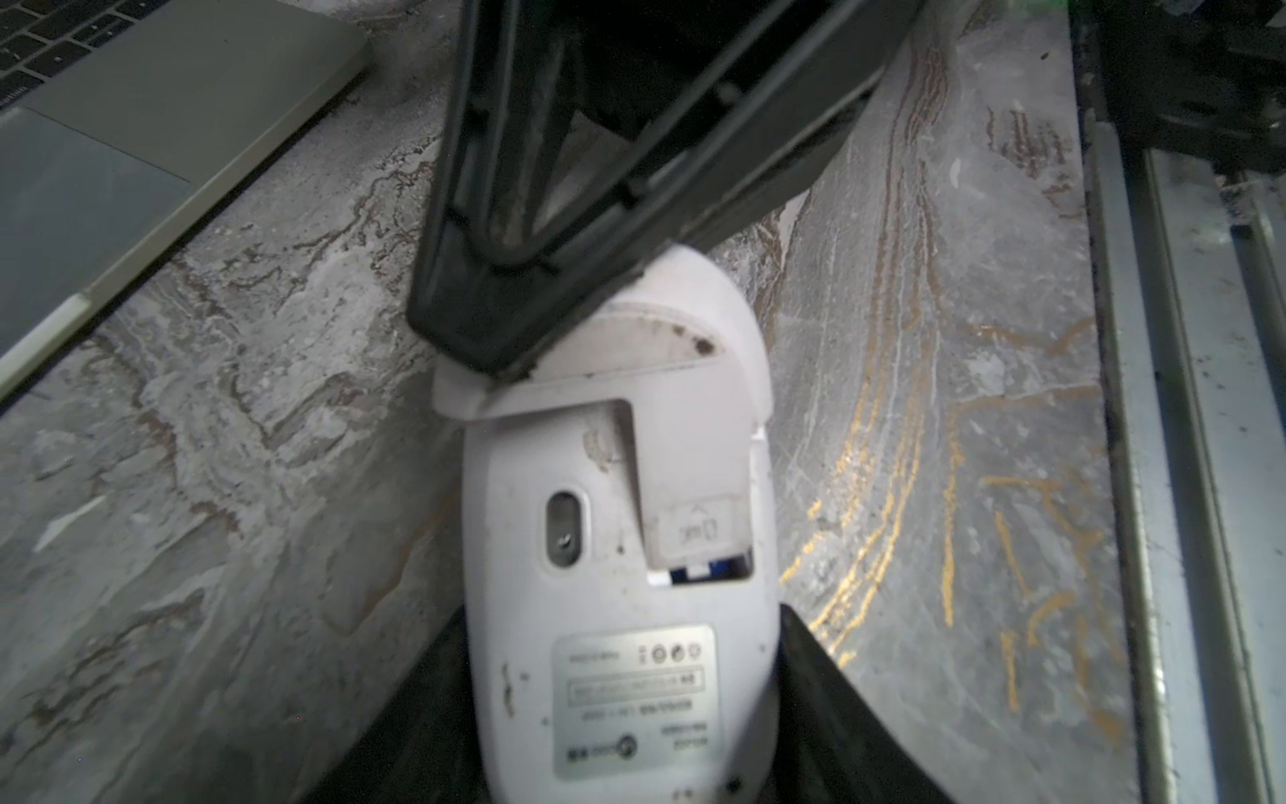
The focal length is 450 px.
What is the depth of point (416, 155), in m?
0.16
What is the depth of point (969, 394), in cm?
12.4
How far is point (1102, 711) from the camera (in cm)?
9.5
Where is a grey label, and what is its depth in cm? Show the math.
Location: (636, 685)
Edge pixels: (553, 710), (717, 694)
Size in the image = sqrt((717 - 553)^2 + (710 - 694)^2) = 165 px
Actual size ≈ 2.7 cm
Depth = focal length * actual size / size in the image = 450 * 2.7 / 165 = 7.4 cm
